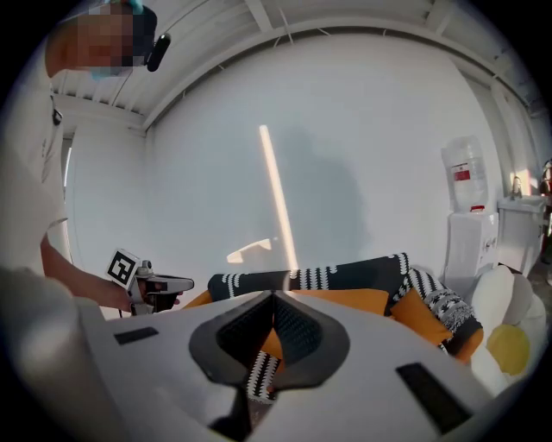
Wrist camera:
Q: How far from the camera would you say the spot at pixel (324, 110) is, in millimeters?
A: 670 millimeters
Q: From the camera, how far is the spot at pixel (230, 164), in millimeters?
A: 924 millimeters
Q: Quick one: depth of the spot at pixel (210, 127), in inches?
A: 36.8 inches
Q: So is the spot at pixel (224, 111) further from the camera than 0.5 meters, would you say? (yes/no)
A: yes
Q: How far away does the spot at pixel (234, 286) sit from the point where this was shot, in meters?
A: 0.976 meters
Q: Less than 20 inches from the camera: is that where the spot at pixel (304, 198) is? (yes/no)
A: no
